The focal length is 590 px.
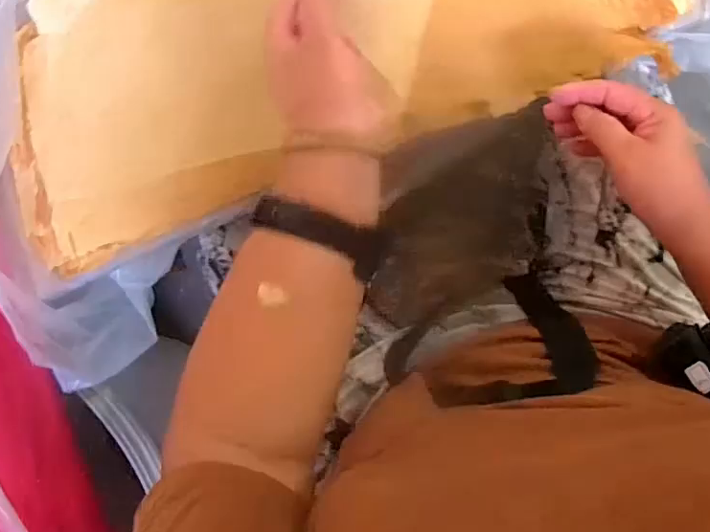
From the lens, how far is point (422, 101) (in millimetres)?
475

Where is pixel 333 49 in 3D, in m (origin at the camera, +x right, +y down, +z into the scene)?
(-0.016, -0.134, 0.351)

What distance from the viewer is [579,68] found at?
0.466 metres

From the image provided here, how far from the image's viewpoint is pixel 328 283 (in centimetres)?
35.2

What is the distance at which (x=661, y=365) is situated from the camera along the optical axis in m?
0.349

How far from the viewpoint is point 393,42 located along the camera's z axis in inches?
16.67

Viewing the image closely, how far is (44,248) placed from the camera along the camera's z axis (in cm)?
61.5

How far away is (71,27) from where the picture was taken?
1.868 ft

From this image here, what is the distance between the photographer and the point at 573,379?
1.164 ft

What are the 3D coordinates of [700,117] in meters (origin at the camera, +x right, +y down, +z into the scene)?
(0.597, -0.249, 0.872)

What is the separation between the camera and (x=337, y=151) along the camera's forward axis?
0.357 meters
